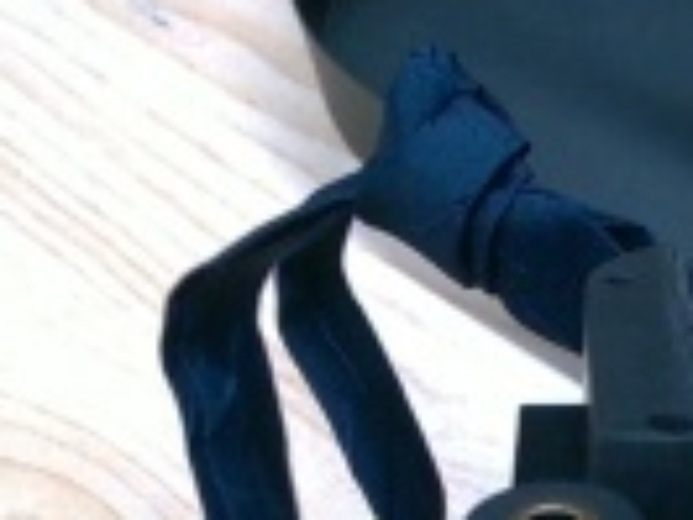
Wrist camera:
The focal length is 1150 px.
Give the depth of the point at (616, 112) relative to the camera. About 238mm.
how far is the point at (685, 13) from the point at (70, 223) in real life About 141mm.
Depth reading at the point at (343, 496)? About 197mm.
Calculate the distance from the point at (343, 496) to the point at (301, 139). About 90mm.
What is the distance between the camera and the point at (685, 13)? About 254mm.
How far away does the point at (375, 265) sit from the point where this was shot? About 229mm.
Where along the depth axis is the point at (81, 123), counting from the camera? About 275mm.
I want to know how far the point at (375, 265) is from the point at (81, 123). About 85mm.
